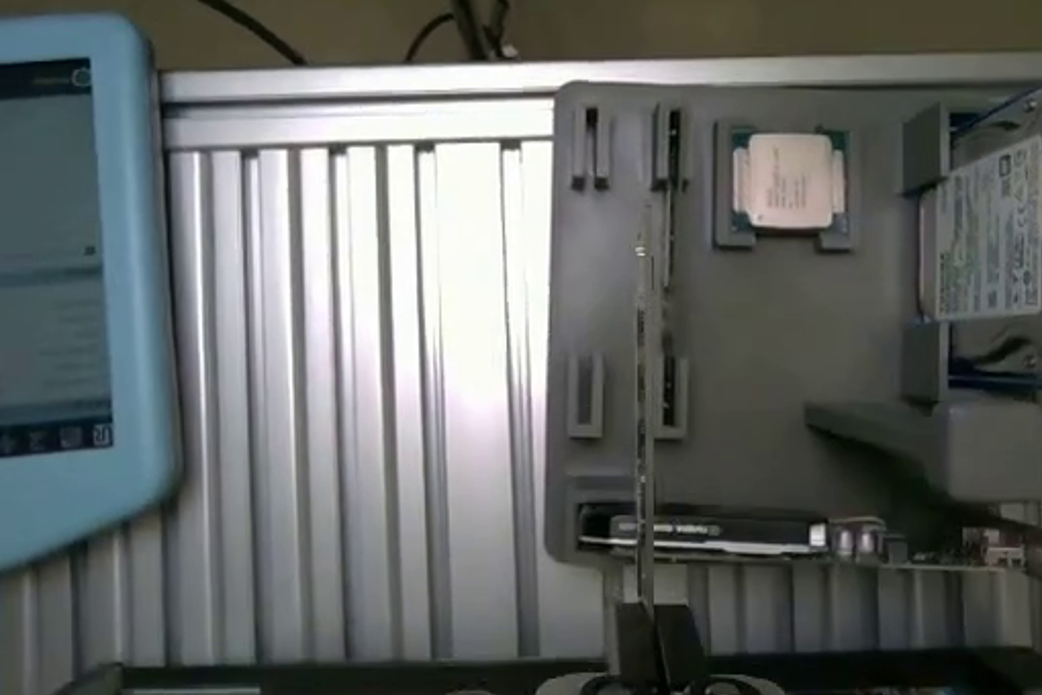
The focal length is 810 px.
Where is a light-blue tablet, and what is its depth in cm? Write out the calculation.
Pixel: (27, 289)
Edges: (57, 17), (57, 550)
Apparent span = 550 − 17 = 533 px
Real span ≈ 22.0 cm
Distance from the camera = focal length × real span ÷ apparent span = 810 × 22.0 ÷ 533 = 33.4 cm
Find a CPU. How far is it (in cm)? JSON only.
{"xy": [783, 182], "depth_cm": 35.4}
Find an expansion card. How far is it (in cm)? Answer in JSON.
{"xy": [752, 536], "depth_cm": 28.7}
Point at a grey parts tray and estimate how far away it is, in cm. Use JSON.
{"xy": [609, 299], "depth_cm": 36.4}
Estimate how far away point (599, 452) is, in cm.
36.0
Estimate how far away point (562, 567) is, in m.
0.367
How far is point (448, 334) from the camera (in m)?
0.370
